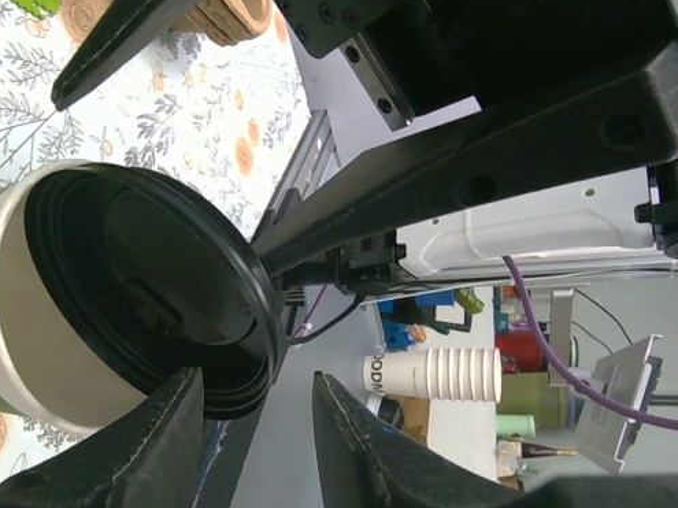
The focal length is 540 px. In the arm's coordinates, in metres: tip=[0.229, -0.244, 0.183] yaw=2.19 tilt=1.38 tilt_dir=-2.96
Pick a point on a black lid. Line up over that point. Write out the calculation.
Black lid: pixel (149, 271)
Going straight down, the gripper lands at: (109, 387)
Offset right in the image ~ -0.012 m, ignoring height (the point only appears right of the landing spot because of the viewpoint)
Offset up in the image ~ 0.032 m
Image right, in the arm's axes = (cos(yaw), sin(yaw)) = (cos(2.19), sin(2.19)) = (-0.580, 0.814)
Image up, in the arm's axes = (-sin(yaw), cos(yaw)) = (-0.814, -0.580)
Move = offset right * image right + offset up * image up = -0.012 * (-0.580, 0.814) + 0.032 * (-0.814, -0.580) = (-0.019, -0.028) m
New position = tip + move = (0.229, -0.244) + (-0.019, -0.028) = (0.210, -0.272) m
Distance to move = sqrt((-0.019)**2 + (-0.028)**2) = 0.034 m
Lined up before moving (within 0.02 m)? 0.034 >= 0.02, so no
